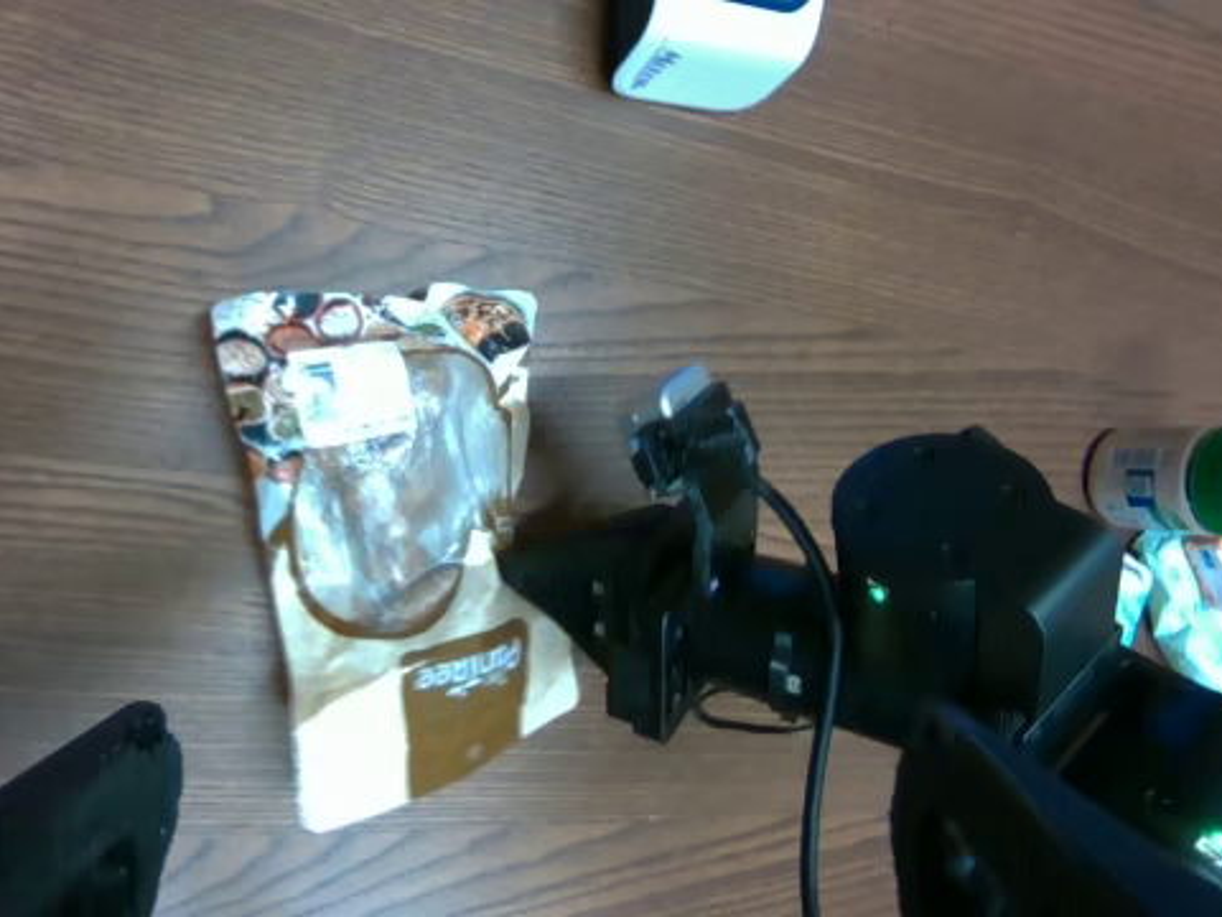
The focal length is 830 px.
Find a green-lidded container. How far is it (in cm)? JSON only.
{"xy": [1179, 480], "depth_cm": 48.9}
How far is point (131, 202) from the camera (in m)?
0.350
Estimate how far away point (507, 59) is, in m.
0.405
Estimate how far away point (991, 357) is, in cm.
51.2
